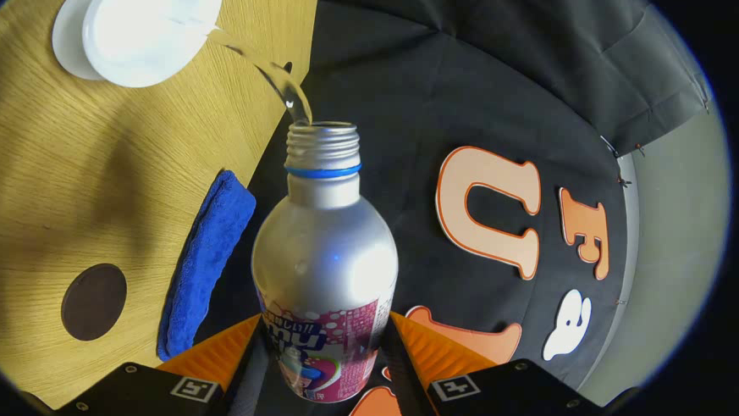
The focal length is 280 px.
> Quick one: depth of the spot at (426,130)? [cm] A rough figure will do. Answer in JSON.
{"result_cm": 50}
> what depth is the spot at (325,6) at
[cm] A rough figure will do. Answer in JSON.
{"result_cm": 46}
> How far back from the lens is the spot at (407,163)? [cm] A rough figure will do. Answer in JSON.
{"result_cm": 46}
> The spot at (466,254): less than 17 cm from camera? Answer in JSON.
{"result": false}
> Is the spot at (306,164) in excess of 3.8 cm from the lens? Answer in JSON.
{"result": true}
